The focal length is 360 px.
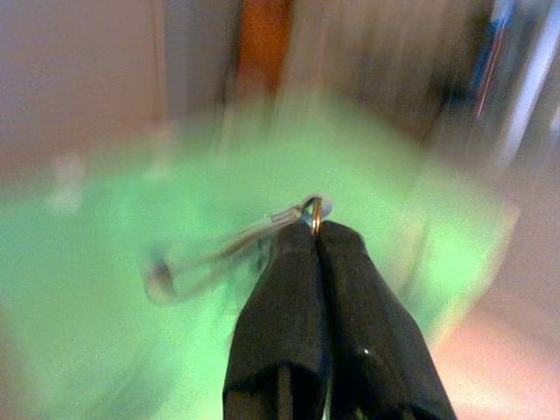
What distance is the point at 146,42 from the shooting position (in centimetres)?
90.9

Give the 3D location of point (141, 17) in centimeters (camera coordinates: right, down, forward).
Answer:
(-34.6, -46.7, 86.4)

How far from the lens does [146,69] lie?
0.95 m

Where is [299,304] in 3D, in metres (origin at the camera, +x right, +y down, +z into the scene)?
(0.003, 0.017, 0.066)

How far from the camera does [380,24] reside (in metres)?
0.88

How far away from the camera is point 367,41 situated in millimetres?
903

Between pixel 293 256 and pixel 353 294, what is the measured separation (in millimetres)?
18

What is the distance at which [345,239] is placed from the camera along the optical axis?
8.3 centimetres

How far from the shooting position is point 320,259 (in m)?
0.08

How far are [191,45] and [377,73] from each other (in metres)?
0.53

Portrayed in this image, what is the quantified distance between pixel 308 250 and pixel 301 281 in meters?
0.01

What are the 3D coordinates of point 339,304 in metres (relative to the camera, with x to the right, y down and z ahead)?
(0.010, 0.017, 0.065)

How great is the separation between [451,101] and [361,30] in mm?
282

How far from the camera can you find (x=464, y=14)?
0.82 meters

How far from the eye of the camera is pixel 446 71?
2.833 feet

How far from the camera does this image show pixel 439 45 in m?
0.85

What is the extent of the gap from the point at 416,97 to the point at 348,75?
18.8cm

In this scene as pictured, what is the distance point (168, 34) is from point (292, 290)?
104.9 centimetres
